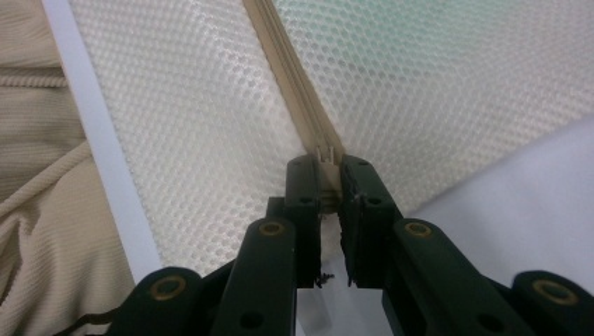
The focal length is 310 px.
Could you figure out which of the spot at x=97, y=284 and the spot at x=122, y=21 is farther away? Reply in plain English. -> Of the spot at x=97, y=284 and the spot at x=122, y=21, the more distant from the viewpoint is the spot at x=97, y=284.
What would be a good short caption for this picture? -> Robot gripper over a beige strip
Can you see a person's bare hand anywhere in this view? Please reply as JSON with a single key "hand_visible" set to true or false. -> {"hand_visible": false}
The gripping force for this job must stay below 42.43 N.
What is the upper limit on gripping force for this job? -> 42.43 N
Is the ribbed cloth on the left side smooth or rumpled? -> The ribbed cloth on the left is rumpled, with visible folds.
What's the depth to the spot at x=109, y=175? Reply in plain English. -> The spot at x=109, y=175 sits 141 millimetres from the camera.
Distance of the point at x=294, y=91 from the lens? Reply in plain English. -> The picture puts the point at x=294, y=91 at a depth of 124 millimetres.
